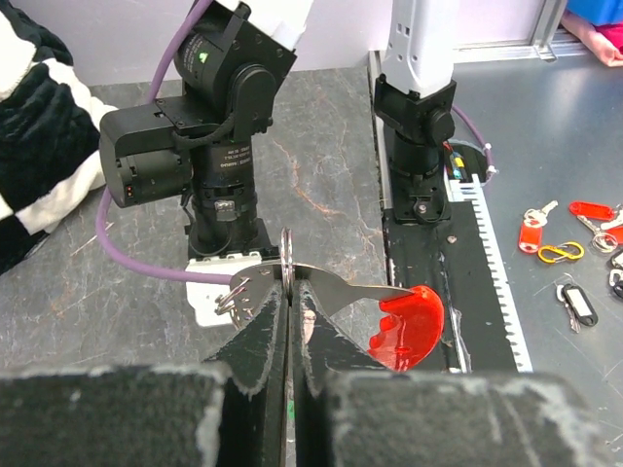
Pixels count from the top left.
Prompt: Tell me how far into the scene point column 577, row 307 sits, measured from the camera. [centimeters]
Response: Around 44.5 cm.

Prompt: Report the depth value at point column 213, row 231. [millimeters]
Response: Around 366 mm.

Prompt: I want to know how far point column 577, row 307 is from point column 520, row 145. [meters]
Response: Around 0.257 m.

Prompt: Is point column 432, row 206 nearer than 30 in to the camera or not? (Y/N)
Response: Y.

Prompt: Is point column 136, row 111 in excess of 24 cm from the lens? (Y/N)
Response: Y.

